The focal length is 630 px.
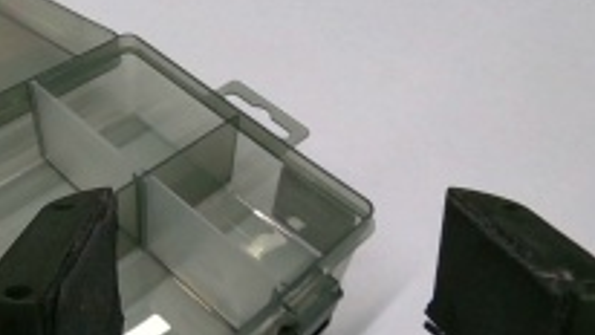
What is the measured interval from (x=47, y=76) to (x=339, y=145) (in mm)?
132

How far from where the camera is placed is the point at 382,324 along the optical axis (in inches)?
9.17

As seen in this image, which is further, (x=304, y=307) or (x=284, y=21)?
(x=284, y=21)

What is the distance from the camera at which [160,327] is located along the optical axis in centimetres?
21.3

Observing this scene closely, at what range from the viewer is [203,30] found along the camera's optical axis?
1.124 ft

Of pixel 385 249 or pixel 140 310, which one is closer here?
pixel 140 310

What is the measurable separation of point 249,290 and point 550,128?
204 mm

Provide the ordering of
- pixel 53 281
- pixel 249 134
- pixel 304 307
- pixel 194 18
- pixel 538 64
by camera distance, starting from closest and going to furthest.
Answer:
pixel 53 281 < pixel 304 307 < pixel 249 134 < pixel 194 18 < pixel 538 64

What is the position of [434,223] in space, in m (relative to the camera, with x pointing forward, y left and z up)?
(0.274, -0.058, -0.025)

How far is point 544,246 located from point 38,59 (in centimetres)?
25.3

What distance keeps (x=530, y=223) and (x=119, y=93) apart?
22.0 centimetres

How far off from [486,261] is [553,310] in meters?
0.016

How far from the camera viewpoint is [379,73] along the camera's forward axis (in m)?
0.341

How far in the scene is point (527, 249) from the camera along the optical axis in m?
0.088

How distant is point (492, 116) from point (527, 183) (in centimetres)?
4.5

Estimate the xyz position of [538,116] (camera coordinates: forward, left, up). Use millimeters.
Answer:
(339, -123, 25)

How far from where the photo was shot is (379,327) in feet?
0.760

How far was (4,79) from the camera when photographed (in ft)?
0.899

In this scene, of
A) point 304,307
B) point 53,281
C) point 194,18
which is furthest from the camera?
point 194,18

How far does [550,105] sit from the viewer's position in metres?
0.347

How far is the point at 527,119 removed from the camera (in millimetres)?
335

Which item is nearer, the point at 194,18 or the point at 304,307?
the point at 304,307

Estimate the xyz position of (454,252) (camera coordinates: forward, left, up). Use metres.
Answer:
(0.103, -0.025, -0.014)
